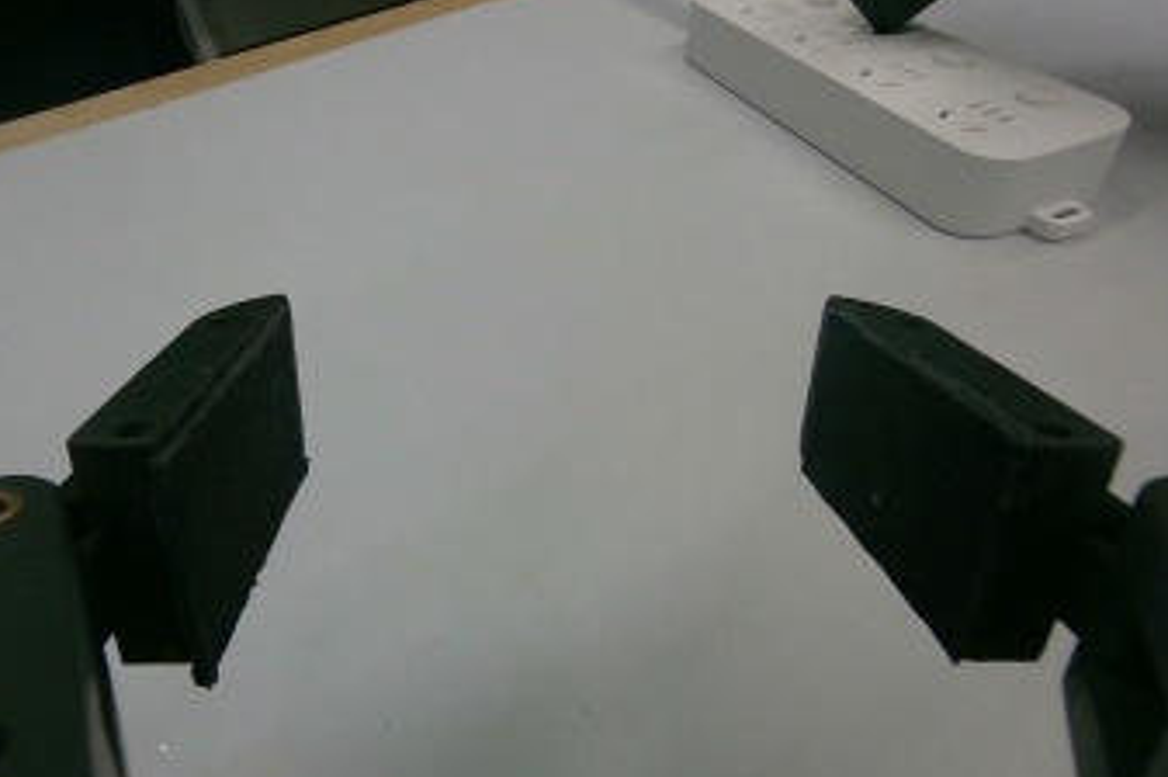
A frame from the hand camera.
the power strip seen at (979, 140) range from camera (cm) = 26
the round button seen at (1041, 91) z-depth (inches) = 11
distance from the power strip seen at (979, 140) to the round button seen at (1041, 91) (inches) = 2
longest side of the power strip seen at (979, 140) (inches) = 8
